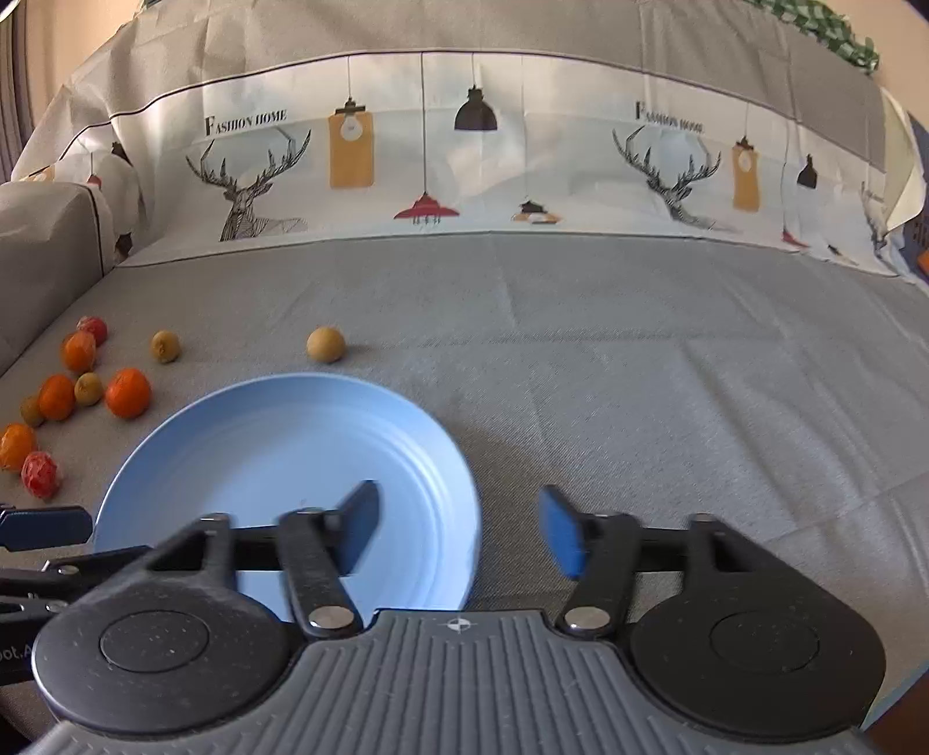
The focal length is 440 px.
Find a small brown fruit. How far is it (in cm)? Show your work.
Position in the image: (324, 344)
Opposite edges: (326, 326), (326, 363)
Size in pixels = 363 − 326 = 37 px
Physical size ≈ 2.6 cm
Distance from the camera = focal length × physical size ÷ size in pixels = 440 × 2.6 ÷ 37 = 30.9 cm
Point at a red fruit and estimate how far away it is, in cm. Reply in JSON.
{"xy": [94, 326], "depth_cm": 31.1}
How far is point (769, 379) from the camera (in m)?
0.294
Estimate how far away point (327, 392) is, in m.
0.250
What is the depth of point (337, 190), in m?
0.526
